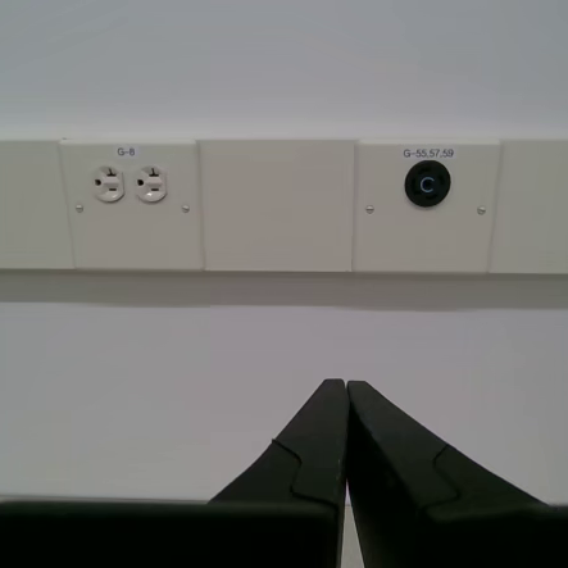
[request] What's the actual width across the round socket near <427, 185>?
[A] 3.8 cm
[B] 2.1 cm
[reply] A
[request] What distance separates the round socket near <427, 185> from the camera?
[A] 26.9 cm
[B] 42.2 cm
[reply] B
